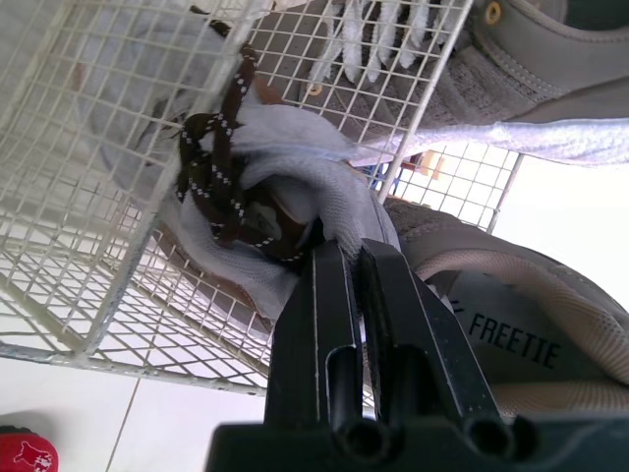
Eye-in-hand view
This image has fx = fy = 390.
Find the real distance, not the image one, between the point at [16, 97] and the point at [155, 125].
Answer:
10.2 cm
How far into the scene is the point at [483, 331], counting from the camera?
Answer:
13.3 cm
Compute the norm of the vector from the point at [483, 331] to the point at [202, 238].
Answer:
10.2 cm
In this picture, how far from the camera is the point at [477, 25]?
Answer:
15.8 cm
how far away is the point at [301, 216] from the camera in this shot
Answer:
9.3 cm
